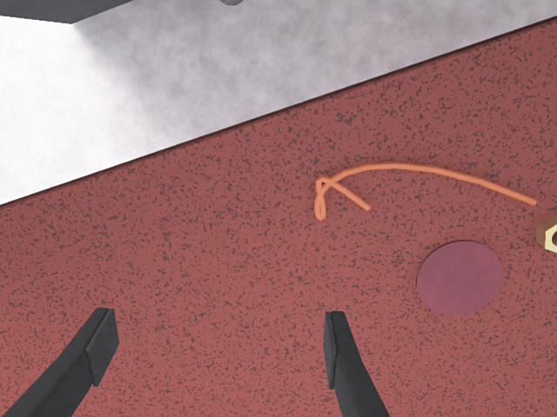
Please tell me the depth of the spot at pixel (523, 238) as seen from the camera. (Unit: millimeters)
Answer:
448
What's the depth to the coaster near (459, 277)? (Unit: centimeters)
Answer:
45.9
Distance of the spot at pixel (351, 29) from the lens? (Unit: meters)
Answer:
1.206
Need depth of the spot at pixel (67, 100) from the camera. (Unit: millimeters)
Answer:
1276
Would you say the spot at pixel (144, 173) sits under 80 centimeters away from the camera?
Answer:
yes
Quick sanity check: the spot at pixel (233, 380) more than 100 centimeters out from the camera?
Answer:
no
